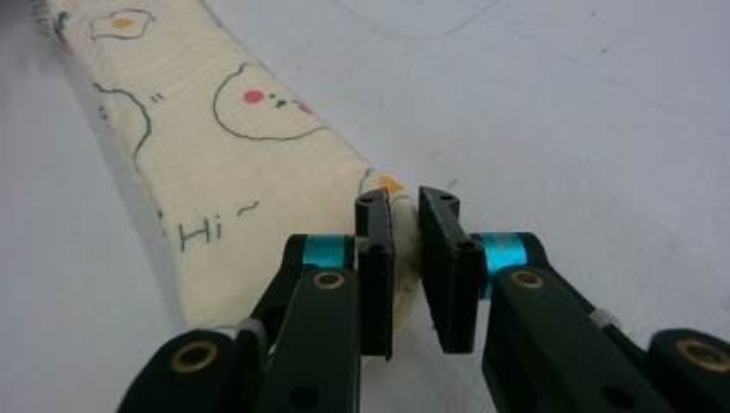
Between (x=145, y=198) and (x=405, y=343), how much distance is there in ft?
0.41

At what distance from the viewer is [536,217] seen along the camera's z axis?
125mm

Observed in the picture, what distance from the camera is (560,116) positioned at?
14.1 centimetres

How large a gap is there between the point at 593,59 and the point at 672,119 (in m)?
0.04

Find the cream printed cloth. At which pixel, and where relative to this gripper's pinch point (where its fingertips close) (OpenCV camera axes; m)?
(216, 162), offset (-0.057, -0.021, 0.010)

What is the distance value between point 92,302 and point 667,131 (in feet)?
0.72

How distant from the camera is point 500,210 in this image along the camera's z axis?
128mm

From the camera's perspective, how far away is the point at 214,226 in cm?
10.6

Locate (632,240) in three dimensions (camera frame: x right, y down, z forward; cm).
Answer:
(8.3, 1.1, 11.6)

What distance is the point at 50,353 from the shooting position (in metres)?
0.14

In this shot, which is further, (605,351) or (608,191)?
(608,191)

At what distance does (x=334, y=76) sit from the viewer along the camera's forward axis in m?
0.17

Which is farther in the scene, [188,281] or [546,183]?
[546,183]

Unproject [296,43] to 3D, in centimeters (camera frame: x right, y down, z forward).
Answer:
(-3.4, -8.2, 18.8)

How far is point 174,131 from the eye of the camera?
0.455 ft

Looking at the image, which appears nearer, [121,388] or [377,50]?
[121,388]

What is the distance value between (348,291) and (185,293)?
0.188 feet

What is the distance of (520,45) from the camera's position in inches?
6.29
